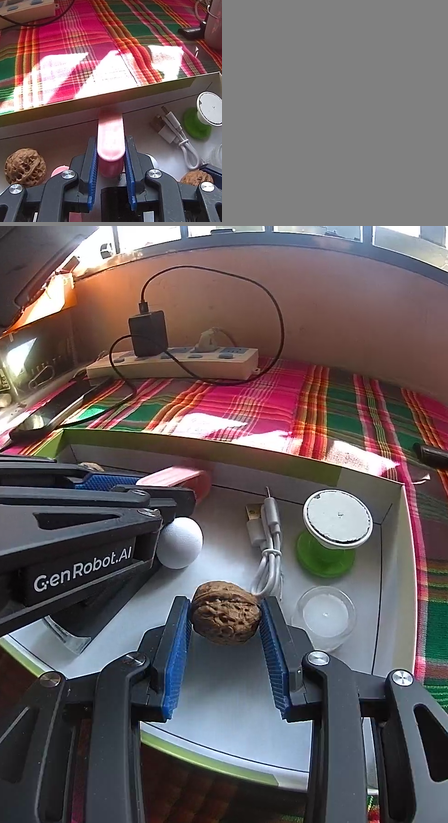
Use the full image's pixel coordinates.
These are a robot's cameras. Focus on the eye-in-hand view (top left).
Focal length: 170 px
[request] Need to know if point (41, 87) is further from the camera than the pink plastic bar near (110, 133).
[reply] Yes.
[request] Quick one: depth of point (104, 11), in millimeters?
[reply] 260 mm.
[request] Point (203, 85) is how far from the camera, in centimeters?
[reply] 16.2 cm.
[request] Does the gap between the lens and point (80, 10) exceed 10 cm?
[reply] Yes.
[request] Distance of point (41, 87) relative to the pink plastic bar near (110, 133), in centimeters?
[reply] 9.3 cm.
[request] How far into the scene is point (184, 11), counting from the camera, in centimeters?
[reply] 31.2 cm.
